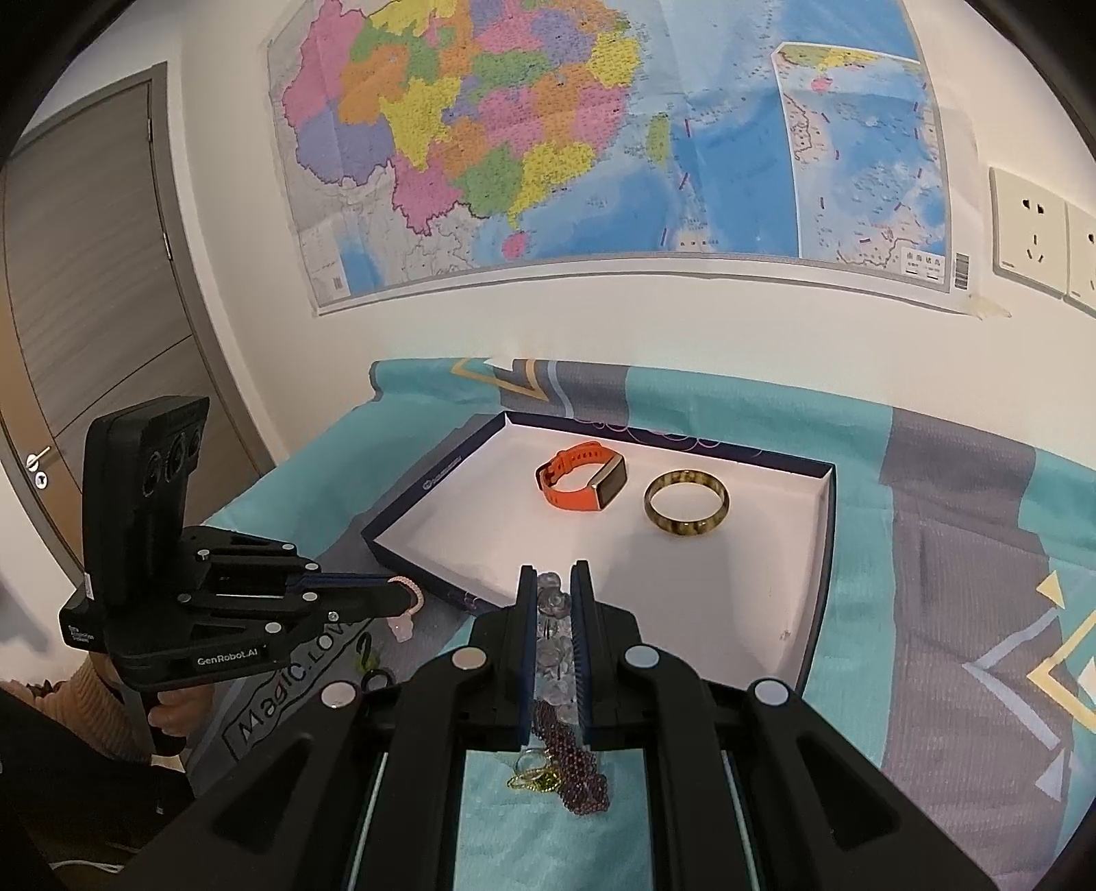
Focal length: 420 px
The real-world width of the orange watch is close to 2.5 inches.
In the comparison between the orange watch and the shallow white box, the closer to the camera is the shallow white box.
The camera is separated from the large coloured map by 13.3 inches.
